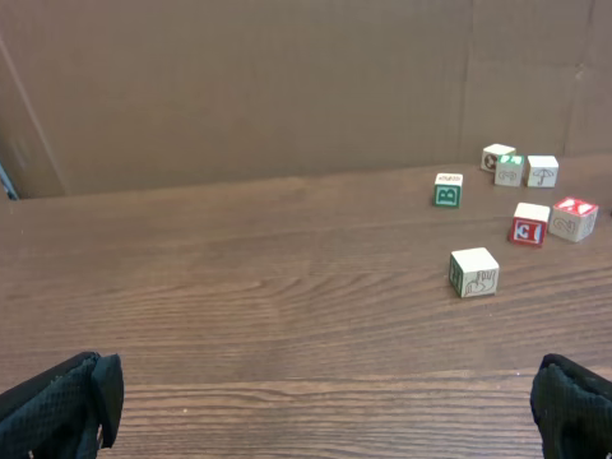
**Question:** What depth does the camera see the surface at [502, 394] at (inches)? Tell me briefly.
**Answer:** Roughly 11 inches from the viewpoint.

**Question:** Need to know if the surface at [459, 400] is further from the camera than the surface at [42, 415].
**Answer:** yep

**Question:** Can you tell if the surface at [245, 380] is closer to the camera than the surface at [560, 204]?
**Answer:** yep

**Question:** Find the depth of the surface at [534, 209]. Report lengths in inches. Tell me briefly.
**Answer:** Maybe 16 inches.

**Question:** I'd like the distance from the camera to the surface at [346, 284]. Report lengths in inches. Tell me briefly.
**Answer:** It's 15 inches away.

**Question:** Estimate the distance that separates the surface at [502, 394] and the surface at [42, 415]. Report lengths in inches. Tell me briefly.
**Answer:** Estimated: 11 inches.

